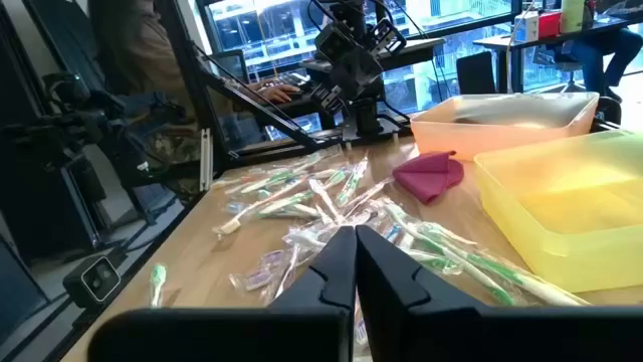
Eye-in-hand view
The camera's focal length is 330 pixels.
For point (512, 317) and point (42, 17), whose distance to the camera is larger?
[A] point (512, 317)
[B] point (42, 17)
Answer:
[B]
For point (185, 182) and point (575, 236), whose distance to the camera is larger?
[A] point (185, 182)
[B] point (575, 236)
Answer:
[A]
For point (67, 27) and point (290, 154), whose distance to the camera is larger?
[A] point (290, 154)
[B] point (67, 27)
Answer:
[B]
How far does the camera sit from point (455, 67)?
[A] 203 inches
[B] 91 inches
[C] 304 inches
[D] 136 inches
Answer:
[D]
